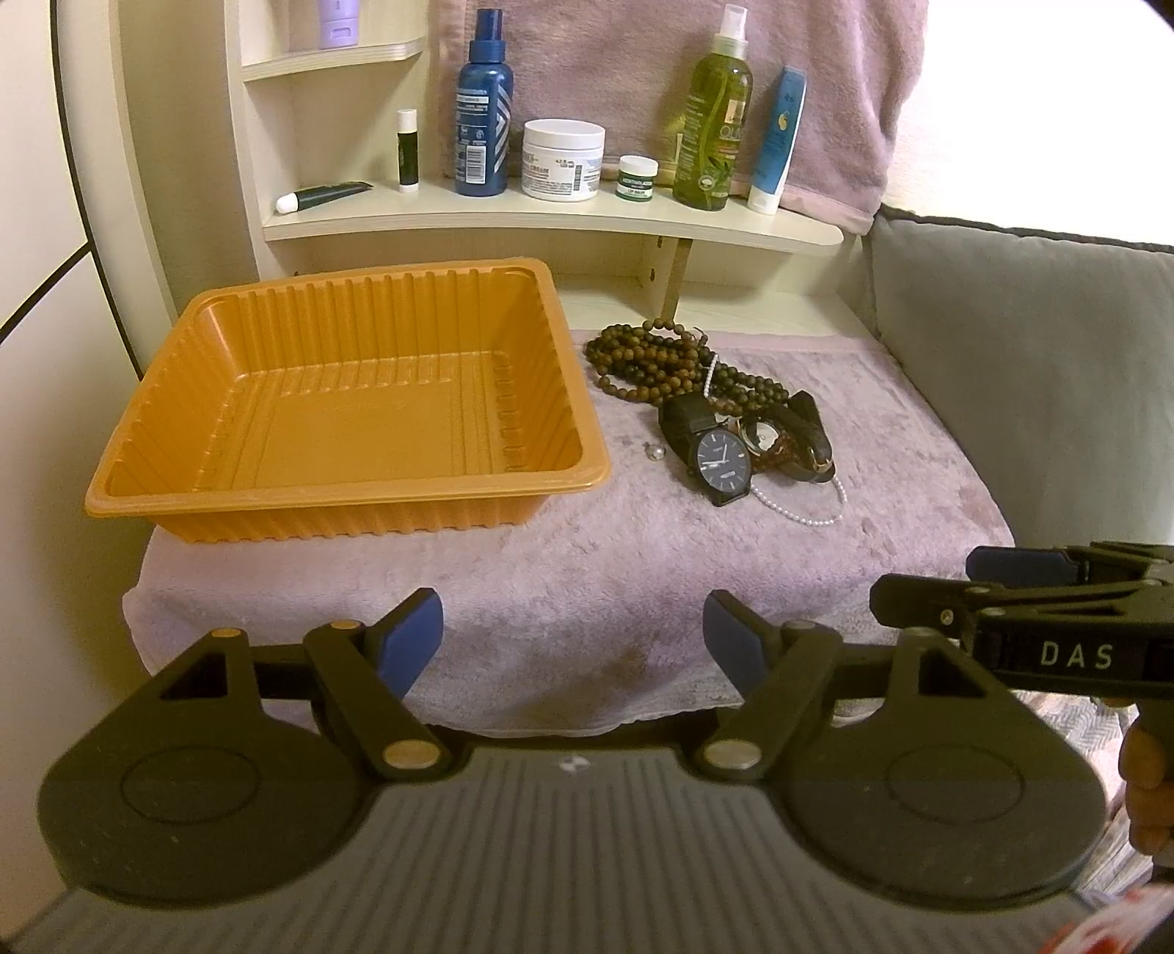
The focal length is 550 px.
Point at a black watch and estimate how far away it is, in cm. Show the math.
Pixel: (715, 455)
Endpoints: (671, 398), (745, 495)
Size in pixels = √((745 - 671)² + (495 - 398)²) = 122 px
True size ≈ 7.6 cm
Depth = focal length · true size / size in pixels = 550 · 7.6 / 122 = 34.3 cm
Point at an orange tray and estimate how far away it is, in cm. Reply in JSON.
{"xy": [409, 398], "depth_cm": 36.0}
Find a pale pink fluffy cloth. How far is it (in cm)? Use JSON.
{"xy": [613, 64], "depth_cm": 35.3}
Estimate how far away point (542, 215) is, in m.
0.375
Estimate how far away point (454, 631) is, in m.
0.263
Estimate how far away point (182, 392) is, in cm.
29.0
